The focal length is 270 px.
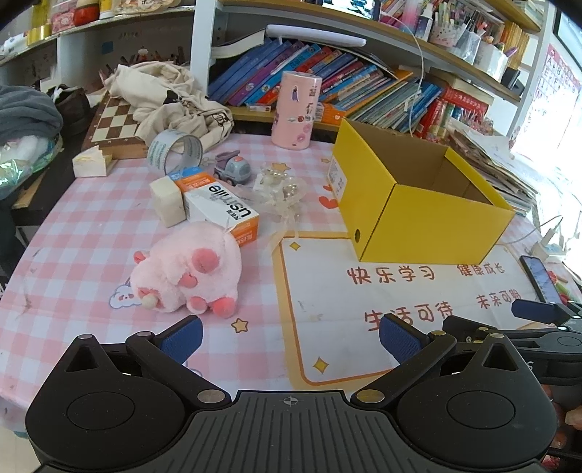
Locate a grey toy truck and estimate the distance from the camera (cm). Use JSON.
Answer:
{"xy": [233, 169], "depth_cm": 39.9}

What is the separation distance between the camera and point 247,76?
0.561m

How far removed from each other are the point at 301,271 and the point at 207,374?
6.23 inches

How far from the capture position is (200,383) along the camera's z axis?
0.214ft

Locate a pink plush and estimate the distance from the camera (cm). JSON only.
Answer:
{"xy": [191, 271], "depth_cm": 21.4}

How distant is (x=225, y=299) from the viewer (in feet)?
0.802

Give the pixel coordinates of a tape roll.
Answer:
(175, 149)

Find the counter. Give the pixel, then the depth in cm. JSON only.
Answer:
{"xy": [91, 233], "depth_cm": 29.5}

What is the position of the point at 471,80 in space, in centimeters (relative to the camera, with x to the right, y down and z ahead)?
(55.4, -52.5, 57.6)

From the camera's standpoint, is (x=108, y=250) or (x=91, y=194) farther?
(x=91, y=194)

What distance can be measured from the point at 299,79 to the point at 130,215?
1.273 feet

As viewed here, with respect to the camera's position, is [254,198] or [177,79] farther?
[177,79]

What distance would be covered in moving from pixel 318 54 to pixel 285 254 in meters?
0.537

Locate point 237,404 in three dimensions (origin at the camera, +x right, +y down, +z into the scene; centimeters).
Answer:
(-1.3, 3.7, 5.7)

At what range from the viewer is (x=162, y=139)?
0.346m

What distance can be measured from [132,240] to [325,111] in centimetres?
52.8

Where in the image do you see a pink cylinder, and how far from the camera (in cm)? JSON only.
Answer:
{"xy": [295, 109], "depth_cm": 49.2}

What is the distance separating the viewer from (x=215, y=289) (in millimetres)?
232

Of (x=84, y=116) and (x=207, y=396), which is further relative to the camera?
(x=84, y=116)

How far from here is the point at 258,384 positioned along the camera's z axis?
0.703 feet

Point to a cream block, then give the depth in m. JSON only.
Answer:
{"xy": [167, 200], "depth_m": 0.300}

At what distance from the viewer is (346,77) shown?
1.921 ft

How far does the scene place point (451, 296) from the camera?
32.6 cm
